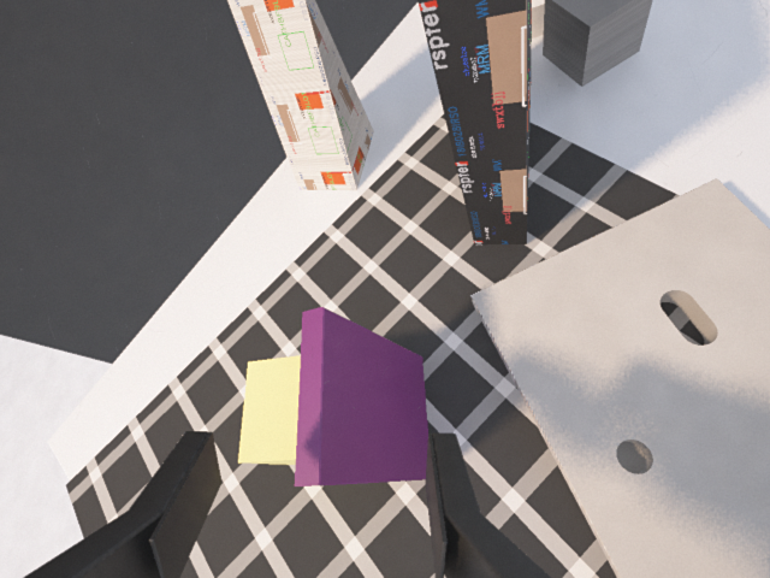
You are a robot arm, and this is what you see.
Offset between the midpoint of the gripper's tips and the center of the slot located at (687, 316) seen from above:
0.15 metres
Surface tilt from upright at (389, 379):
12 deg
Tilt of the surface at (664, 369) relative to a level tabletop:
0 deg
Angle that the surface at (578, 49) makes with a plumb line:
0 deg
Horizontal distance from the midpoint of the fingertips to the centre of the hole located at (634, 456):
0.10 metres
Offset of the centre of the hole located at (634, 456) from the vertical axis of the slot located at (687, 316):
0.07 metres
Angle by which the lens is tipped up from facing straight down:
29 deg
